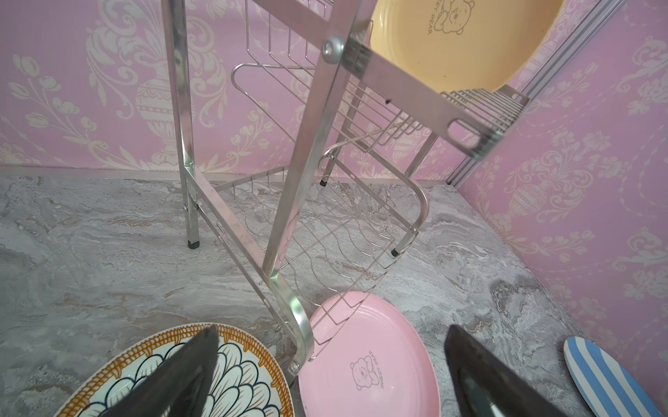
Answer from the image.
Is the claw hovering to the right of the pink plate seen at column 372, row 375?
no
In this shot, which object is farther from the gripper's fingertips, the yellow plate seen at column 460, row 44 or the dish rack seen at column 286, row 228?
the yellow plate
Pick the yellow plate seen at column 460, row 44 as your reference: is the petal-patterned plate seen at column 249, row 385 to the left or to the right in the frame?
left
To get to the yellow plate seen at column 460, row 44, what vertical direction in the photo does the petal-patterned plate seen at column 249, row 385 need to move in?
up
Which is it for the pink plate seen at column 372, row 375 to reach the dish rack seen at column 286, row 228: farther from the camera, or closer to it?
closer
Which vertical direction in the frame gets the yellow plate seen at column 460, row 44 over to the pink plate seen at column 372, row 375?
down
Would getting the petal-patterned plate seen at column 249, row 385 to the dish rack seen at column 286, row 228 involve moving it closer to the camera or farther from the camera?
closer
